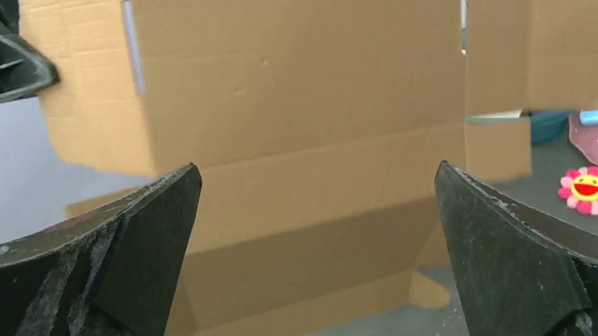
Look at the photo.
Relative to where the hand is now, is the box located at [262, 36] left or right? left
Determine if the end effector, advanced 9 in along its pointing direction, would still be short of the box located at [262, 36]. No
